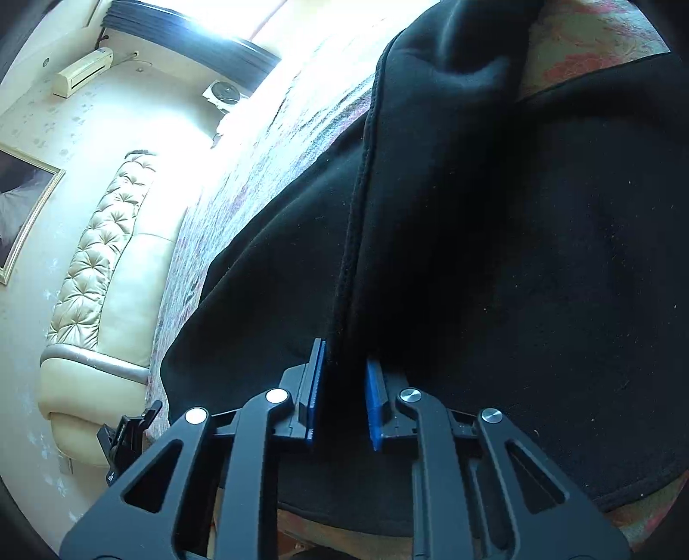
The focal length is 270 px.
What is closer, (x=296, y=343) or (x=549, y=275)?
(x=549, y=275)

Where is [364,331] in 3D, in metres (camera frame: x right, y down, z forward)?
(0.006, 0.020, 0.100)

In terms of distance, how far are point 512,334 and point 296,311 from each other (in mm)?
122

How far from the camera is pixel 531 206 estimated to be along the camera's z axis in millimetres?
84

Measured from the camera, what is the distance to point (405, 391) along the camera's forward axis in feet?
0.25

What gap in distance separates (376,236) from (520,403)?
79 millimetres

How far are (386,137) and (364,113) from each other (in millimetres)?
117

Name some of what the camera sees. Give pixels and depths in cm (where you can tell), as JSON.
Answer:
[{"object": "pants", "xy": [357, 224], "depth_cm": 9.8}, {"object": "cream tufted headboard", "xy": [99, 267]}]

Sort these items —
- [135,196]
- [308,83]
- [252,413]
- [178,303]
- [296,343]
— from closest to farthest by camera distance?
[252,413] → [296,343] → [308,83] → [178,303] → [135,196]

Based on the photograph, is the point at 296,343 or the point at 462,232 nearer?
the point at 462,232

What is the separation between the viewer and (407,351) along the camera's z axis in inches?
4.22

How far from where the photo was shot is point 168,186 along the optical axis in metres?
1.16

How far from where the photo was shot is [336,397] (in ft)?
0.35

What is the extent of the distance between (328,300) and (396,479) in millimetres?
99

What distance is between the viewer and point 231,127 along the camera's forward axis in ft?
3.65

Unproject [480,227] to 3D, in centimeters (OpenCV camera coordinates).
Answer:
(5.5, -2.1, 9.8)

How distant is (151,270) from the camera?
93.1 centimetres

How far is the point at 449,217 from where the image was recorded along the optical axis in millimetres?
96
